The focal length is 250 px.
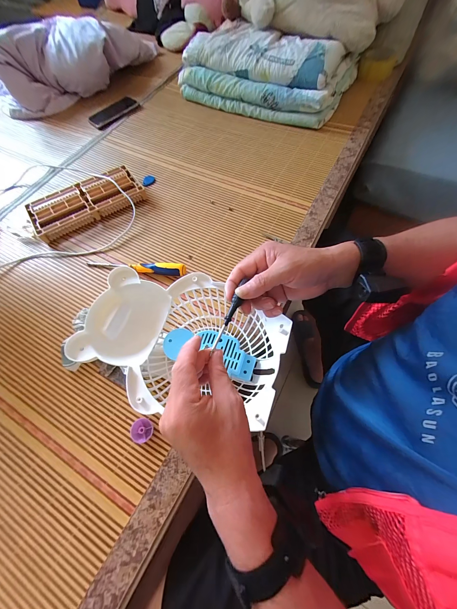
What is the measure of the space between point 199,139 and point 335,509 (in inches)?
35.71

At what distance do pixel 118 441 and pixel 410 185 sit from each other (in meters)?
1.051

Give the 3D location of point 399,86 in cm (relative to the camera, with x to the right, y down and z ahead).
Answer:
(56.2, -71.9, 82.3)

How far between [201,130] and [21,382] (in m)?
0.799

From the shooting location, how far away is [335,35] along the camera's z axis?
728mm

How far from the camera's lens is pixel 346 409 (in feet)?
1.046

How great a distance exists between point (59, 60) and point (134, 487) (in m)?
1.213

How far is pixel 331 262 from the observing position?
317mm

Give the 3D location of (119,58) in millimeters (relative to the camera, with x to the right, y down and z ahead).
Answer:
(-394, -885, 900)

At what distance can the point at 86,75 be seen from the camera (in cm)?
85.8

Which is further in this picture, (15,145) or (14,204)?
(15,145)

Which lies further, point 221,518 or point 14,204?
point 14,204

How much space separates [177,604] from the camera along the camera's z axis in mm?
341

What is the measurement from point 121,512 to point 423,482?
0.385 m

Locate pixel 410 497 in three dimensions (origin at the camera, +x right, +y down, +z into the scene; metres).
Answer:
(0.146, 0.155, 0.200)

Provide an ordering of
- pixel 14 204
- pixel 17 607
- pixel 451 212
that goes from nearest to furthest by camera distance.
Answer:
1. pixel 17 607
2. pixel 14 204
3. pixel 451 212

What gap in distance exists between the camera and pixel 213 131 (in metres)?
0.756

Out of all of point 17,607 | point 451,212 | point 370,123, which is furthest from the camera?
point 451,212

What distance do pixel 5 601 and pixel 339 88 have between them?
1.275 m

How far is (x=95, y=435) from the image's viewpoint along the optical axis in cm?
40.9

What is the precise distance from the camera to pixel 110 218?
0.622 meters

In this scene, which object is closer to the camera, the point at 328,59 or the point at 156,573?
the point at 156,573

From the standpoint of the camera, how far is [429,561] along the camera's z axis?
173mm
